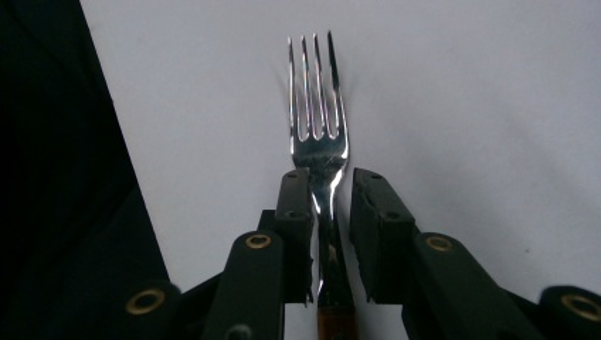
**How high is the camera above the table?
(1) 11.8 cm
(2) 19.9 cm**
1

